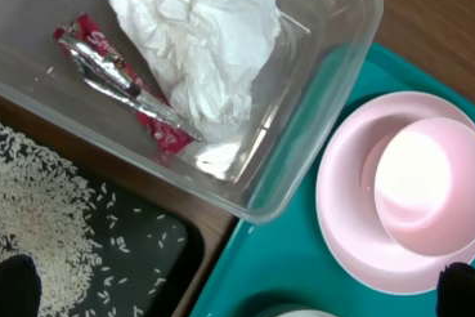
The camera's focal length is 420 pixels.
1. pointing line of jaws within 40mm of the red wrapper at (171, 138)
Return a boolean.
false
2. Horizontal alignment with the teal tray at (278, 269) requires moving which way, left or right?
right
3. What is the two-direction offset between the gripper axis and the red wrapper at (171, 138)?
left 57mm / down 83mm
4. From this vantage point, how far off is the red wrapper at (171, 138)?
340mm
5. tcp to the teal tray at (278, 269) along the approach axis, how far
213mm
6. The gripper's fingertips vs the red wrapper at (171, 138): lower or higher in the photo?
lower
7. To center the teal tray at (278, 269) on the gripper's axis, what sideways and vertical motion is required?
right 34mm / down 206mm
